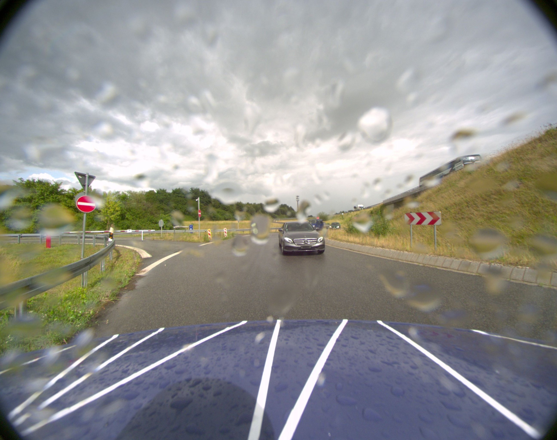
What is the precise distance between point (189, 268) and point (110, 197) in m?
32.9

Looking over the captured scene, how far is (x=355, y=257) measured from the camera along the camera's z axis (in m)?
8.27

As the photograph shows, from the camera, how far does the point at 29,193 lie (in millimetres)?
30820

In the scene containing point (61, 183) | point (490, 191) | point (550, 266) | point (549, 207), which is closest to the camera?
point (550, 266)

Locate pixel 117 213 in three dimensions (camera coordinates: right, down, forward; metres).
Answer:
(-25.71, -1.41, 30.96)

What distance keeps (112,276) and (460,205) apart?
16391 millimetres

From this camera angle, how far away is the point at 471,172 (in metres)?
14.8

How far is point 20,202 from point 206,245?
36.4 metres

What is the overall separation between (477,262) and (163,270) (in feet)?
32.3

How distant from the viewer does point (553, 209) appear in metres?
7.48

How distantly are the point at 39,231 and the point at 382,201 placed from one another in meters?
72.7

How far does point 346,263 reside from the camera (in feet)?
23.4

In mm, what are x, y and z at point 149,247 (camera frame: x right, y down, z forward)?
(-8431, 1669, 12711)

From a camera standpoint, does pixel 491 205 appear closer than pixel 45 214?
Yes

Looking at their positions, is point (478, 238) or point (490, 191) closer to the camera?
point (478, 238)

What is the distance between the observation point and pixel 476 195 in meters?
10.8

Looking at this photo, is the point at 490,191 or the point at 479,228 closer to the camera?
the point at 479,228

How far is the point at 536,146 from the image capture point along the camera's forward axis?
10.7 m

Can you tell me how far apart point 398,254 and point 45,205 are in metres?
46.2

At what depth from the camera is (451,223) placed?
10.1 meters

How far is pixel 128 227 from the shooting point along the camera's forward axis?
3357cm

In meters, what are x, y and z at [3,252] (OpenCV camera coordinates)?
(-16.11, 1.75, 11.40)

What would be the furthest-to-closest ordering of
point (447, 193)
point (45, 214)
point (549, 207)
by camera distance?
point (45, 214)
point (447, 193)
point (549, 207)
